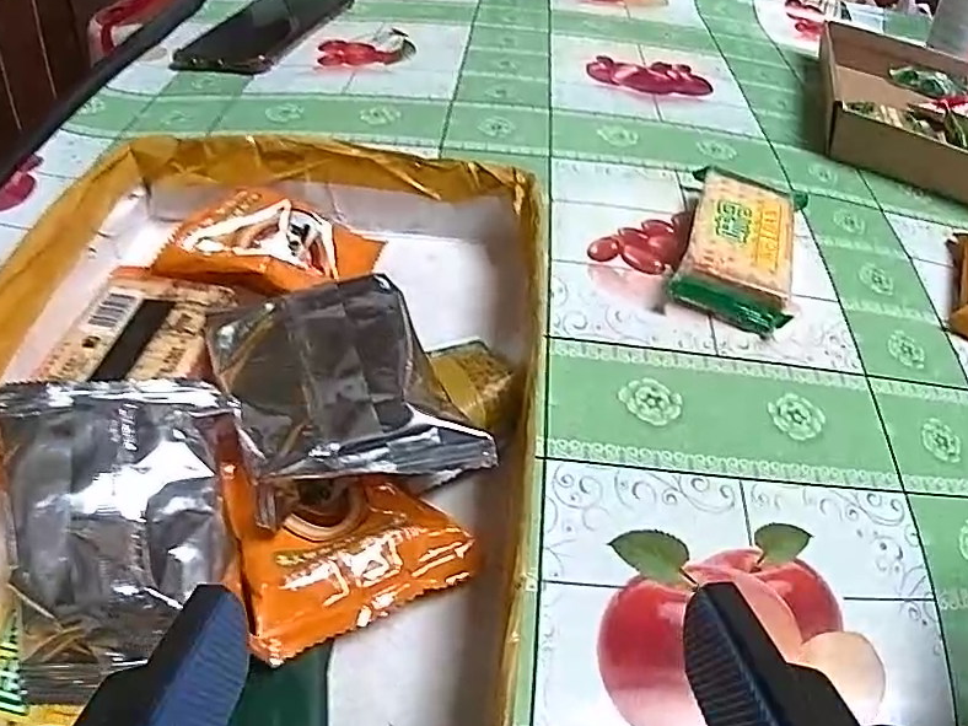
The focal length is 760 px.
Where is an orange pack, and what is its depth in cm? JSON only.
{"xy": [252, 235], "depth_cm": 28.7}
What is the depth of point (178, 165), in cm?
30.9
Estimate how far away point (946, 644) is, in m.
0.202
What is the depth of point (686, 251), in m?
0.332
